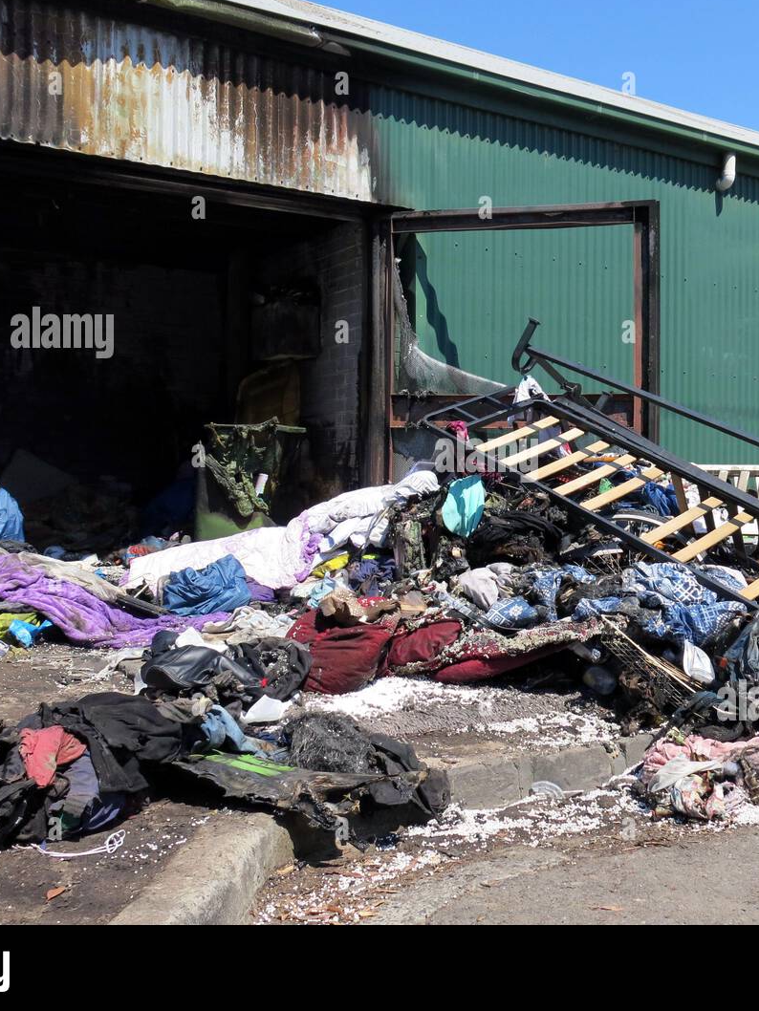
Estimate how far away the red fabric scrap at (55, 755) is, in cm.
372.1
